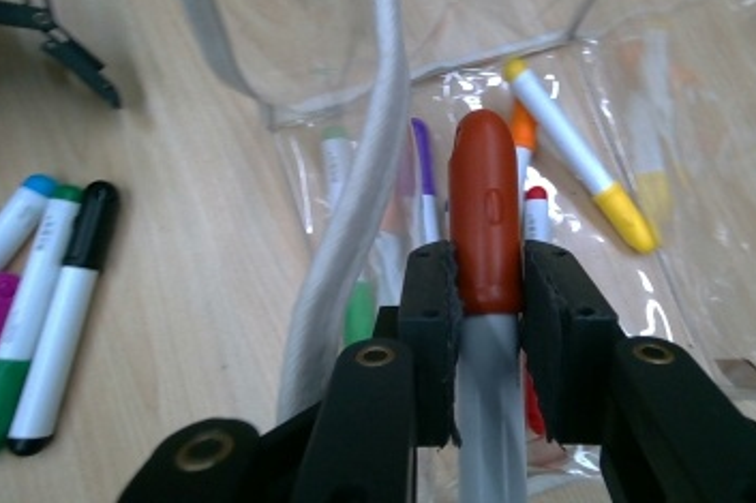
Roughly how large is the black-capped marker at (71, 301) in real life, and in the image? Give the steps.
Actual size ≈ 13.3 cm
Edge pixels: (24, 454), (108, 184)
Apparent size = √((108 − 24)² + (454 − 184)²) = 283 px
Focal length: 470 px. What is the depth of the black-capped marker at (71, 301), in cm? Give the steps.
Distance from the camera = focal length × actual size ÷ apparent size = 470 × 13.3 ÷ 283 = 22.1 cm
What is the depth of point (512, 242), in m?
0.11
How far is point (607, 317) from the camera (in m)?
0.07
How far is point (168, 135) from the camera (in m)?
0.26
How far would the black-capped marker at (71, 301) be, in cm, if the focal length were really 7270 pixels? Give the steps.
Distance from the camera = focal length × actual size ÷ apparent size = 7270 × 13.3 ÷ 283 = 341.7 cm
